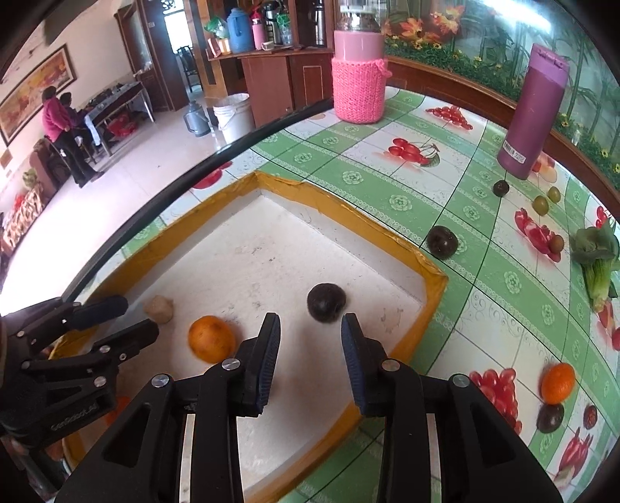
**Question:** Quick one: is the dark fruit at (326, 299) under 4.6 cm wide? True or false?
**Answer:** true

